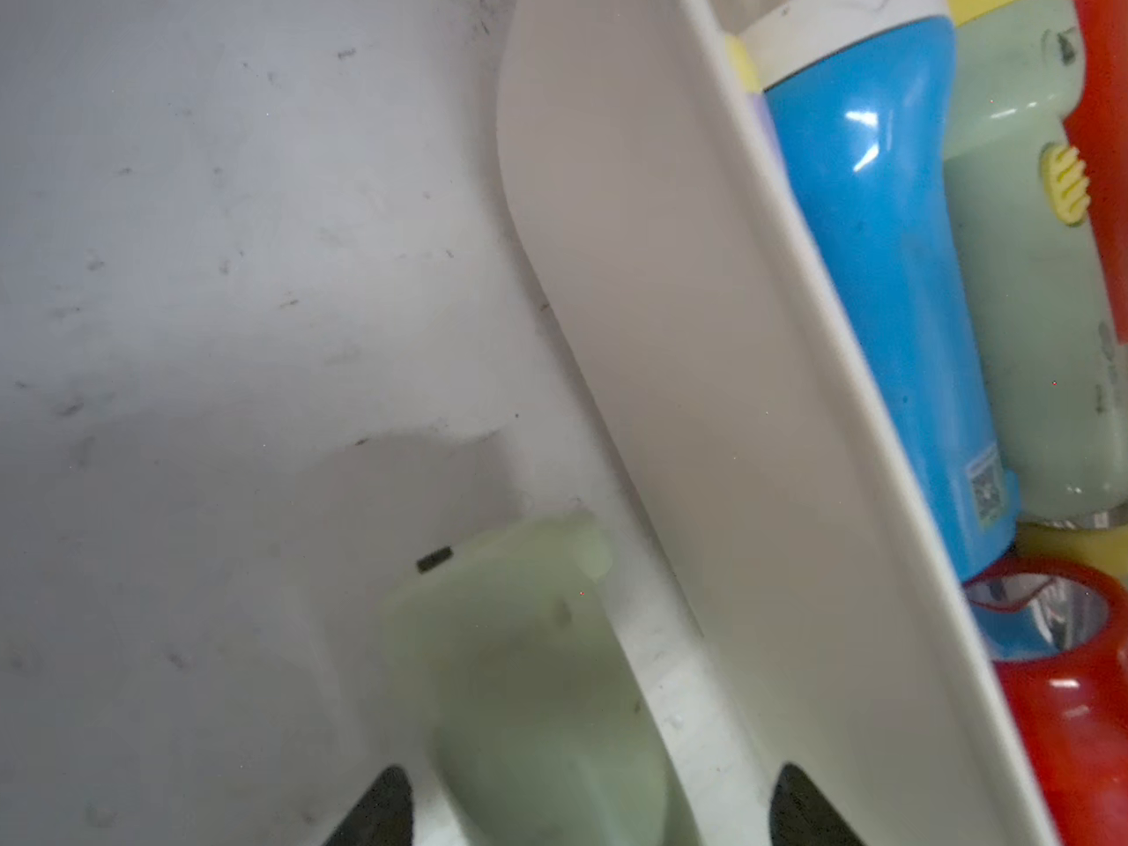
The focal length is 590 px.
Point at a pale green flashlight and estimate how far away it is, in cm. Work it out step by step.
Position in the image: (549, 760)
Edges: (461, 828), (665, 747)
Size in the image = √((665 − 461)² + (828 − 747)²) = 219 px
True size ≈ 3.4 cm
Depth = focal length × true size ÷ size in the image = 590 × 3.4 ÷ 219 = 9.2 cm
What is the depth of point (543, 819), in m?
0.086
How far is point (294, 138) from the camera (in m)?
0.113
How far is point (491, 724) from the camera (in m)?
0.085
